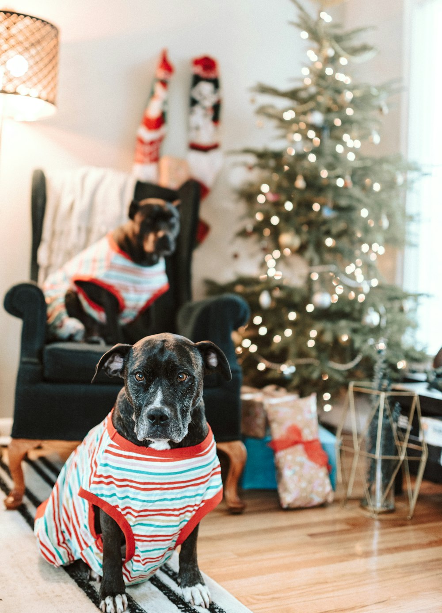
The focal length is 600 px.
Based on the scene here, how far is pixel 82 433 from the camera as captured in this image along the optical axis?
7.29 ft

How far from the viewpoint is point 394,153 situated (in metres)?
3.66

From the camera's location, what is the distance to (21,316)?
2.28 meters

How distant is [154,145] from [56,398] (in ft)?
5.89

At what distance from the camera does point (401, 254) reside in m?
3.60

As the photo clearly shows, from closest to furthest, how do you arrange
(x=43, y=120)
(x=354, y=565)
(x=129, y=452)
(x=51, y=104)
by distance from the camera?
1. (x=129, y=452)
2. (x=354, y=565)
3. (x=51, y=104)
4. (x=43, y=120)

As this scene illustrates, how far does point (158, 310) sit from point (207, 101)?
1.42 metres

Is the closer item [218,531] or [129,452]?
[129,452]

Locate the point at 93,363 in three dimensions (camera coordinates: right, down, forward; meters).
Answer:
(-0.47, 0.21, 2.21)

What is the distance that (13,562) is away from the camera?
173cm

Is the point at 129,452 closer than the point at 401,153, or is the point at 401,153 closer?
the point at 129,452

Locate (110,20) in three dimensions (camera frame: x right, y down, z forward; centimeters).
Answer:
(-63, -164, 342)

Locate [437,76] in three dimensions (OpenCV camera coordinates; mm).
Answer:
(1243, -1319, 3416)

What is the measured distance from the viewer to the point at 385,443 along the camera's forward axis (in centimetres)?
237

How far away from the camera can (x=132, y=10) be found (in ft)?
11.4

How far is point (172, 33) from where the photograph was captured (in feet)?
11.8

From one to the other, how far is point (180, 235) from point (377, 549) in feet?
5.90

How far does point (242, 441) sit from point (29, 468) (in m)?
0.99

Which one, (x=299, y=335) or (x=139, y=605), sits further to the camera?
(x=299, y=335)

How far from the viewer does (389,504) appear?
237 cm

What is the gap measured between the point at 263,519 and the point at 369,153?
2.60 meters

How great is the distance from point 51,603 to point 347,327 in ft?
6.66

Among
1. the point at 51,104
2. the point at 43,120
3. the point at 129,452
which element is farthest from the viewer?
the point at 43,120
